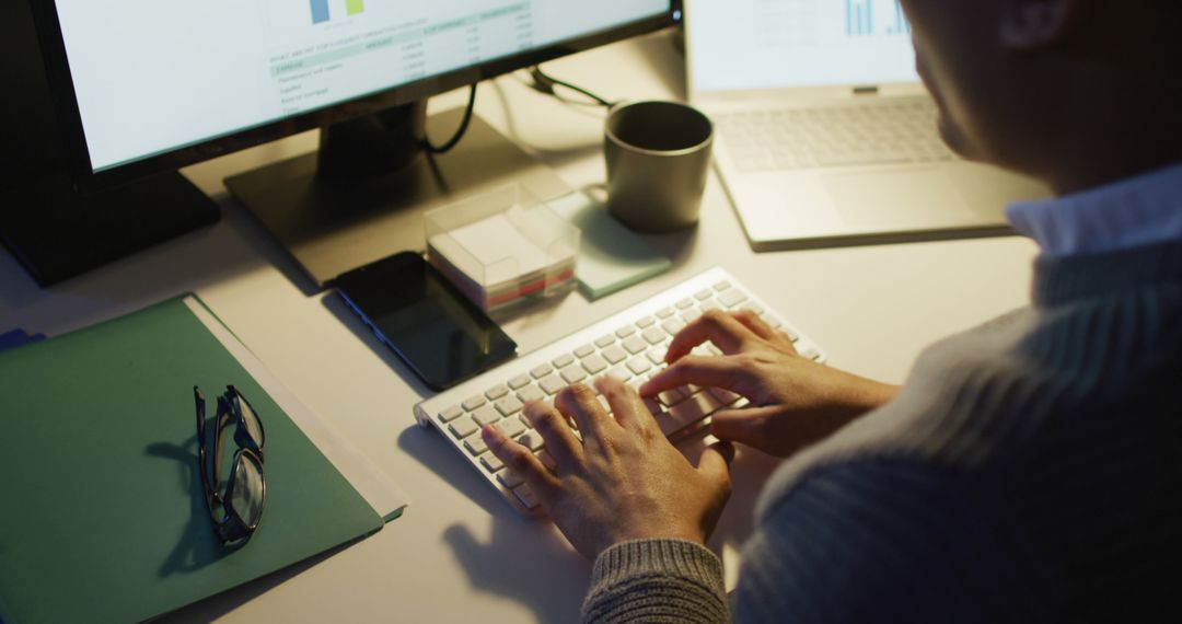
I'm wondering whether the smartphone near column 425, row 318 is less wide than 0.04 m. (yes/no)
No.

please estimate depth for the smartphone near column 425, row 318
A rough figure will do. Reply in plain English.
From the viewpoint of this photo, the smartphone near column 425, row 318 is 1.3 m away.

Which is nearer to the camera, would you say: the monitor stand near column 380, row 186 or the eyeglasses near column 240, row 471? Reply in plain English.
Between the monitor stand near column 380, row 186 and the eyeglasses near column 240, row 471, the one that comes first in depth is the eyeglasses.

